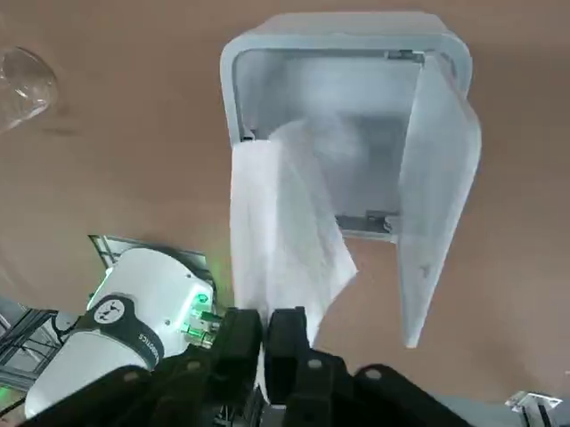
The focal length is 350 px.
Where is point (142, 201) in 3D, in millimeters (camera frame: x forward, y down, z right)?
(477, -22, -201)

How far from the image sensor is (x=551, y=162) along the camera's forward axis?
0.325 meters

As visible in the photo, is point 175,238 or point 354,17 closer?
point 354,17

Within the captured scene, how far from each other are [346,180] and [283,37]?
0.137 m

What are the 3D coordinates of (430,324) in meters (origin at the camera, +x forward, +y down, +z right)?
(0.510, 0.160, 0.213)

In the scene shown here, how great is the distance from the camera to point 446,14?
271 millimetres

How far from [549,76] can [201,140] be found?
0.335 metres

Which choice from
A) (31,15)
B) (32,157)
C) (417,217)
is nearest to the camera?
(417,217)

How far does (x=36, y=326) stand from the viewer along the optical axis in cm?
139.1

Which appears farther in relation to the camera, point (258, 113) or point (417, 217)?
point (258, 113)

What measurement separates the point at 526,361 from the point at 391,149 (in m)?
0.459

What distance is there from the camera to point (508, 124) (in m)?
0.312

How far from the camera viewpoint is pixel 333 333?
577 mm

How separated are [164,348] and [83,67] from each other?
364 millimetres

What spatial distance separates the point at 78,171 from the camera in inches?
18.42

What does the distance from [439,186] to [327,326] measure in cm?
45.9

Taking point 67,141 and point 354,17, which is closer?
point 354,17

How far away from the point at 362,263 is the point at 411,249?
26.5 cm

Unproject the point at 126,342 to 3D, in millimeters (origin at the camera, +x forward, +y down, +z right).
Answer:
(430, 157, -202)

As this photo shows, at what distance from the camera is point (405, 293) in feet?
0.667

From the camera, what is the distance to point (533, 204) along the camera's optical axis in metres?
0.356

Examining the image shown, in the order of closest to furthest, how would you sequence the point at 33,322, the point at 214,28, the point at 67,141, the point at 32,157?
the point at 214,28 → the point at 67,141 → the point at 32,157 → the point at 33,322

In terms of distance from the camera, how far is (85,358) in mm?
410
